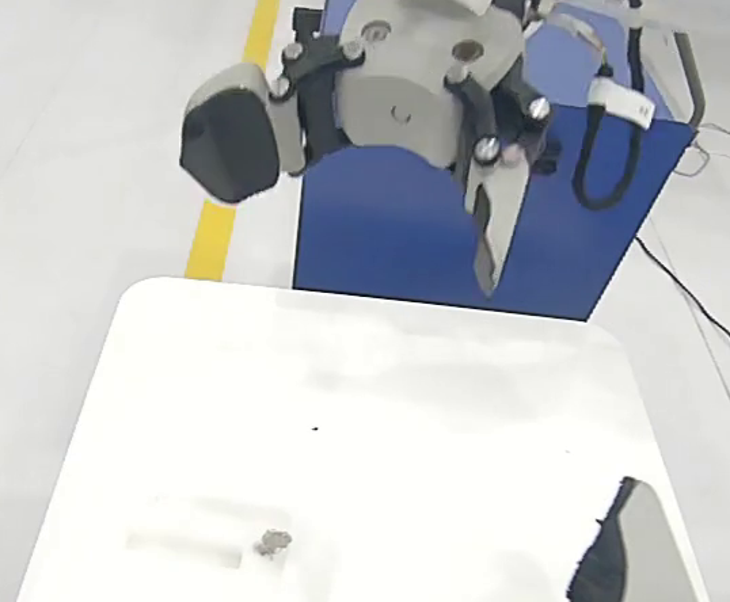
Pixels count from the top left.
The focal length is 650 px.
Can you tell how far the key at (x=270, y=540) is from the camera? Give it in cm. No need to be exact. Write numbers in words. Fifty centimetres
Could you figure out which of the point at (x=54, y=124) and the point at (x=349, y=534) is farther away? The point at (x=54, y=124)
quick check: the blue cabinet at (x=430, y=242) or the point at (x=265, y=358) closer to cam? The point at (x=265, y=358)
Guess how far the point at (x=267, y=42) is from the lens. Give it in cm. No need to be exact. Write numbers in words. Two hundred eighty-two centimetres
